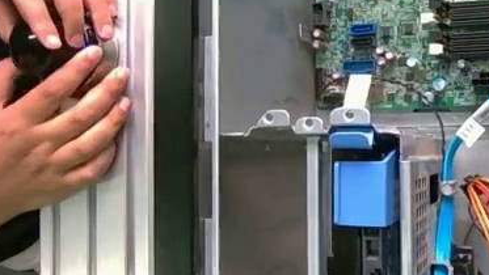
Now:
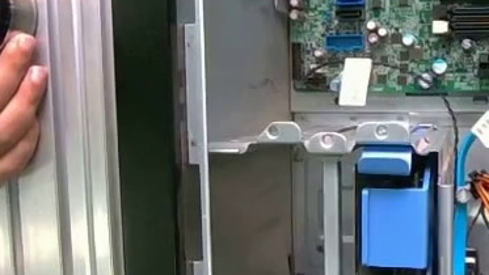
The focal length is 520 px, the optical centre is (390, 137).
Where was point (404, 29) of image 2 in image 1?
[409, 53]
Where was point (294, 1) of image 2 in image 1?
[316, 33]
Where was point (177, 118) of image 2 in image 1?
[196, 106]
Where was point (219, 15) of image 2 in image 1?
[245, 39]
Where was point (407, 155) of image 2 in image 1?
[369, 133]
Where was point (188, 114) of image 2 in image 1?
[205, 104]
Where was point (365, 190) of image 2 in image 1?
[336, 162]
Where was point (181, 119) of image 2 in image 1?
[199, 107]
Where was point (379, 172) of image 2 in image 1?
[346, 146]
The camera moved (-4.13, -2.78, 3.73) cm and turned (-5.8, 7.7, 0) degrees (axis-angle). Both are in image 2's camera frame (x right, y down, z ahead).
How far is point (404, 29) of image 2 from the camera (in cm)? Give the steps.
Same point in image 1: (409, 53)
Lens distortion: small
With the camera's turn undone = (409, 53) rotated by (5.8, -7.7, 0) degrees = (339, -3)
Parallax in x = 339 − 404 = -65 px
Pixels from centre = 339 − 390 = -51 px
Depth = (focal length × move right − pixels from centre × move ahead) / parallax = (520 × (-4.13) − (-51) × 3.73) / (-65) = (-2147.6 − (-190.23)) / (-65) = -1957.37 / (-65) = 30.1 cm
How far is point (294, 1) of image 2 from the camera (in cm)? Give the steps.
Same point in image 1: (316, 33)
Lens distortion: small
With the camera's turn undone = (316, 33) rotated by (5.8, -7.7, 0) degrees = (240, -27)
Parallax in x = 240 − 294 = -54 px
Pixels from centre = 240 − 390 = -150 px
Depth = (focal length × move right − pixels from centre × move ahead) / parallax = (520 × (-4.13) − (-150) × 3.73) / (-54) = (-2147.6 − (-559.5)) / (-54) = -1588.1 / (-54) = 29.4 cm
